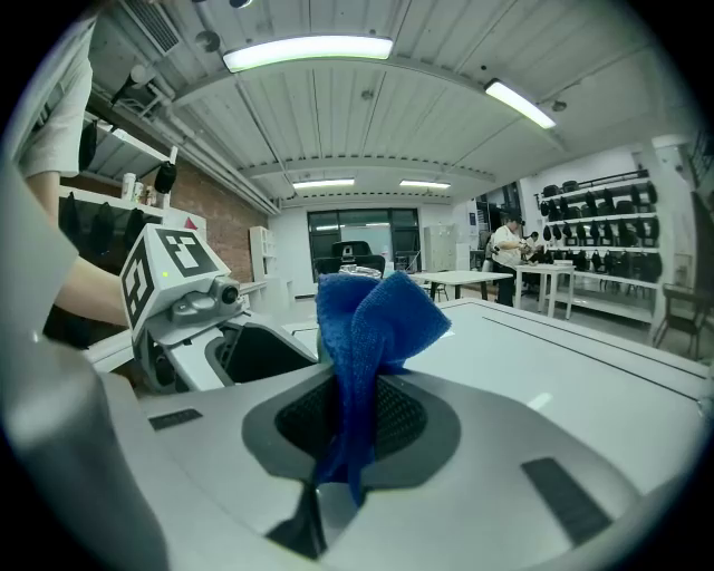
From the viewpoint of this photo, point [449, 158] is 263 cm away.
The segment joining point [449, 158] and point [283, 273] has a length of 478 cm.
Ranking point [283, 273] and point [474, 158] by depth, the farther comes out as point [283, 273].
